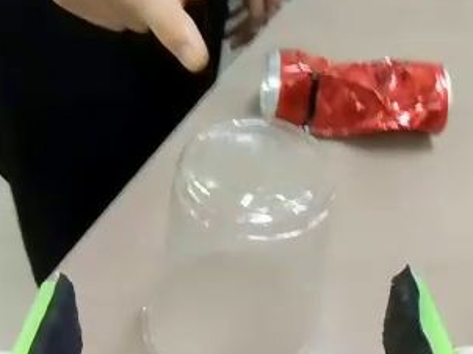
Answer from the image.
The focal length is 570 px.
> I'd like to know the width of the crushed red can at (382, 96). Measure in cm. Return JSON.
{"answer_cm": 4.8}
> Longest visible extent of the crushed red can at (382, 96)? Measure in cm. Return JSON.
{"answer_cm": 12.6}
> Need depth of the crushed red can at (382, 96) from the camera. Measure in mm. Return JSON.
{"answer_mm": 357}
